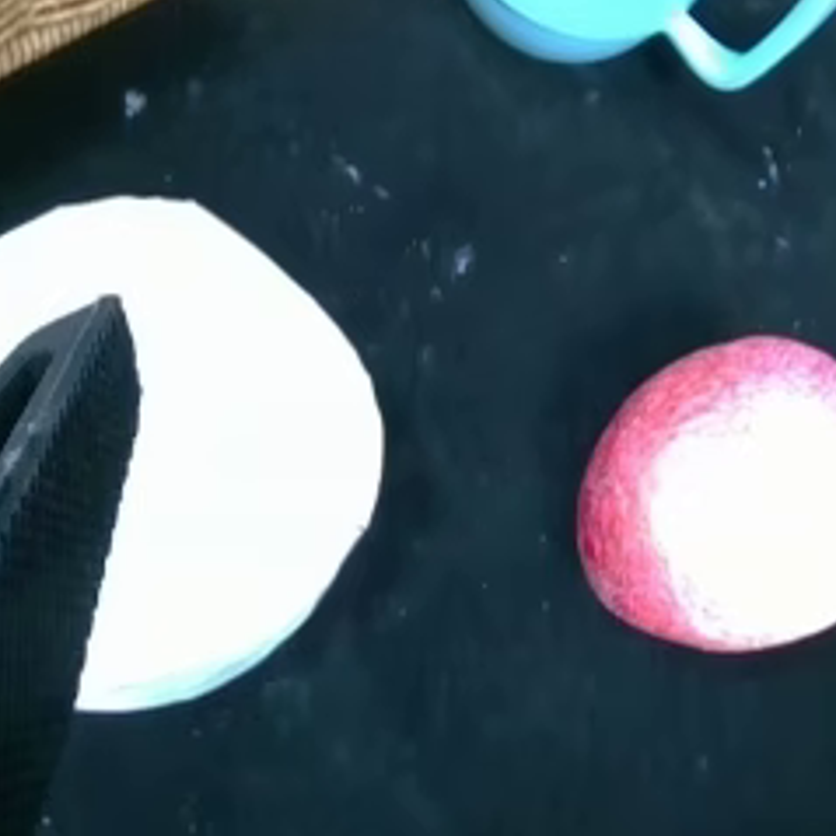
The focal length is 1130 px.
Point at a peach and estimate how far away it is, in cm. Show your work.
Position in the image: (750, 491)
Endpoints: (746, 337), (746, 652)
Size in the image = 652 - 337 = 315 px
True size ≈ 6.6 cm
Depth = focal length × true size / size in the image = 1130 × 6.6 / 315 = 23.7 cm
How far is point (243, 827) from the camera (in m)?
0.235
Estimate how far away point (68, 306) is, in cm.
22.9
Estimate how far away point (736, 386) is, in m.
0.234
